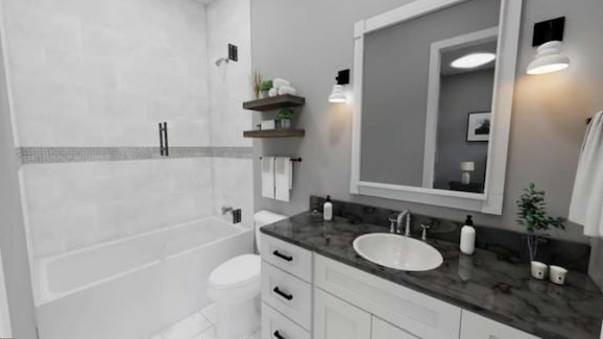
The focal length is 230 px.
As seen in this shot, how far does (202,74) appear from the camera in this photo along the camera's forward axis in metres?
2.58

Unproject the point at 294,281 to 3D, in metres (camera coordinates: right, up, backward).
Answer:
(-0.04, -0.61, -1.25)

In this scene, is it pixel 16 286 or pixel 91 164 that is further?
pixel 91 164

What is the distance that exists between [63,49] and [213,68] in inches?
47.8

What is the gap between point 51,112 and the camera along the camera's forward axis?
1710 millimetres

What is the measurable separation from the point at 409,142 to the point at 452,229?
536 mm

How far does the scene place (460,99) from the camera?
1.22m

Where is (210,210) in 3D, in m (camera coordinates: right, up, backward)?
(-1.13, -0.50, -2.78)

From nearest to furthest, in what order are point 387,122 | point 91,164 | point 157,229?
point 387,122
point 91,164
point 157,229

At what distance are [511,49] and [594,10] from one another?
24cm

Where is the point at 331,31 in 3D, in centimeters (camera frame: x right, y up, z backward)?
(20, 97, -162)

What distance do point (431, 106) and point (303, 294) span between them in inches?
49.2

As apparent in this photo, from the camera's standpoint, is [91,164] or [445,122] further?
[91,164]

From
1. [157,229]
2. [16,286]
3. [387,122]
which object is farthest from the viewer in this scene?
[157,229]

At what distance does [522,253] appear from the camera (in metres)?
1.09

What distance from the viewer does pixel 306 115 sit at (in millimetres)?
1810

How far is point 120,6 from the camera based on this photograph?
6.50 ft

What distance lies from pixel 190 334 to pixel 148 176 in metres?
1.48

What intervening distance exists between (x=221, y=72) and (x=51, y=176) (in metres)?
1.73

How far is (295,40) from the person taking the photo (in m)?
1.81

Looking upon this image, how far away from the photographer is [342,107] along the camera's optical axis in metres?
1.62

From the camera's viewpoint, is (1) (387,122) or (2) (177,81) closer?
(1) (387,122)

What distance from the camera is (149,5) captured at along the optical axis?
2.15 meters
